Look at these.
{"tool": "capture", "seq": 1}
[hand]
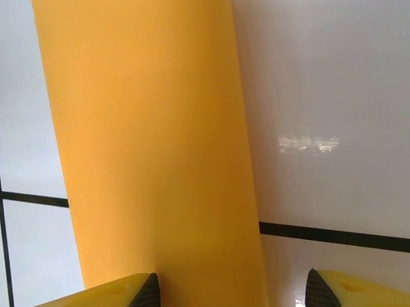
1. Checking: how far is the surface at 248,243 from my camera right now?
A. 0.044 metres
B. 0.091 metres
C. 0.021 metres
B
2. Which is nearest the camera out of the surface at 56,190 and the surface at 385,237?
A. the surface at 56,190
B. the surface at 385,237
B
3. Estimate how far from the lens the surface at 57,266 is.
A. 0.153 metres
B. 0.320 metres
A
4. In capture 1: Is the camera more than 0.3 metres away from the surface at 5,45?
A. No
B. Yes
A
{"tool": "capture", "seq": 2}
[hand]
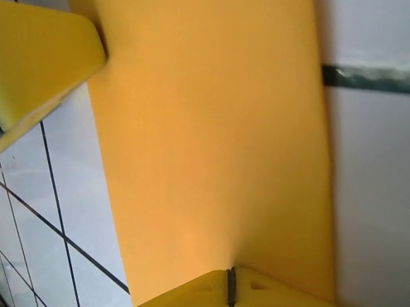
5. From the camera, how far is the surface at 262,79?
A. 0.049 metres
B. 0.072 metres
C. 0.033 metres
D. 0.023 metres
B
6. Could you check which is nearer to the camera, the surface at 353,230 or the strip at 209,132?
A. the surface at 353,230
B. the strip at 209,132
A
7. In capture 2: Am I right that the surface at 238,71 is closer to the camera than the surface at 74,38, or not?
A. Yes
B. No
A
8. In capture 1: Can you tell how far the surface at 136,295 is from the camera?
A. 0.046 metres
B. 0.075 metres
B
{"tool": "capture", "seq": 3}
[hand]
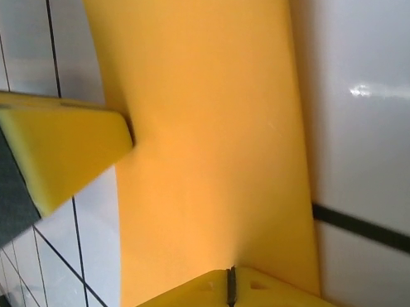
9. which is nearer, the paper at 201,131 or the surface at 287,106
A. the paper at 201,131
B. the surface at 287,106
B
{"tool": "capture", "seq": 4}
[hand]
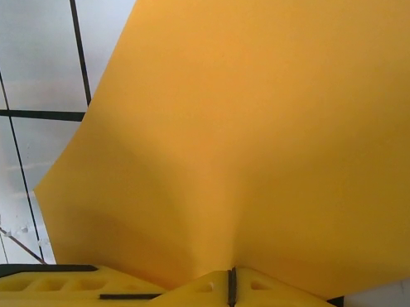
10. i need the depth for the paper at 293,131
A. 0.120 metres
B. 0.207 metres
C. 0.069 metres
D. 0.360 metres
C
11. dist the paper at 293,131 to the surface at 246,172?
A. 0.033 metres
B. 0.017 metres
B
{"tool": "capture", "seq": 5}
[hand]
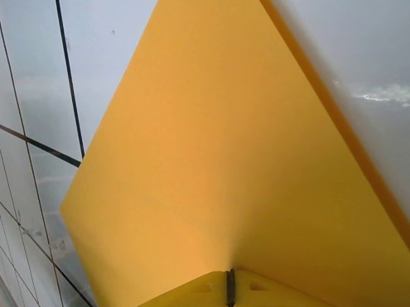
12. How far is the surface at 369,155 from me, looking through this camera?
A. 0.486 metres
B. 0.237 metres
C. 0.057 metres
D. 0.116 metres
C
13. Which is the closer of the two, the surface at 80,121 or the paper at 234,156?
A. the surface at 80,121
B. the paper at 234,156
B
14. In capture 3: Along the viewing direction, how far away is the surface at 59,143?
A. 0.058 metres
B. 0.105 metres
B
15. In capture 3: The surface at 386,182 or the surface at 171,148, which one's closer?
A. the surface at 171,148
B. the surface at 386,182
B
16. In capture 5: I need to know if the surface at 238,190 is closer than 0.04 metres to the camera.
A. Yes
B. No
B
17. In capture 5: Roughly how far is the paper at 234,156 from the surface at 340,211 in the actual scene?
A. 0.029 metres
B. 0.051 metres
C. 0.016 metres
A
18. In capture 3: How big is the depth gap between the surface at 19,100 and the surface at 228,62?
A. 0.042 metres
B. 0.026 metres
A
